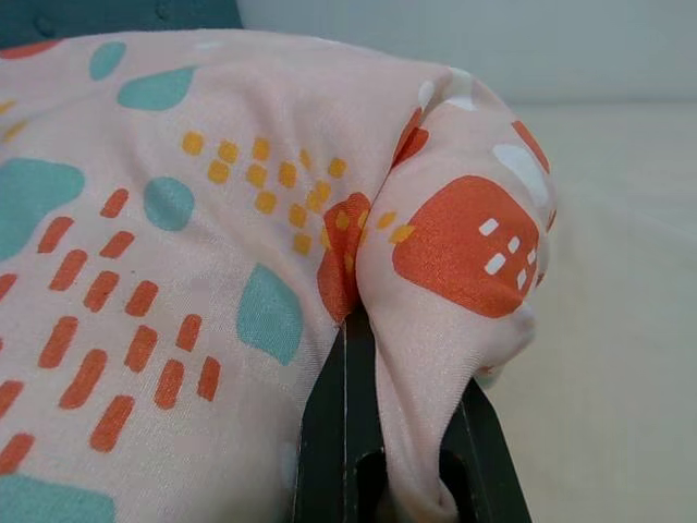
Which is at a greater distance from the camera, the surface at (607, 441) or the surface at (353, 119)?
The surface at (607, 441) lies farther out.

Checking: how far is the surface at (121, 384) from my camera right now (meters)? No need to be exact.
It's about 0.07 m away.

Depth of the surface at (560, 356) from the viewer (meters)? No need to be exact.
That's 0.29 m.

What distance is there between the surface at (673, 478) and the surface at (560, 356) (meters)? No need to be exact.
My estimate is 0.09 m.

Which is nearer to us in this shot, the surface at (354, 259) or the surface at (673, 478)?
It's the surface at (354, 259).

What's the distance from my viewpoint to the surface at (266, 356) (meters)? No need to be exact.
About 0.08 m from the camera.

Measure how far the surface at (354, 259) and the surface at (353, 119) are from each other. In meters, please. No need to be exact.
Around 0.04 m, point to point.

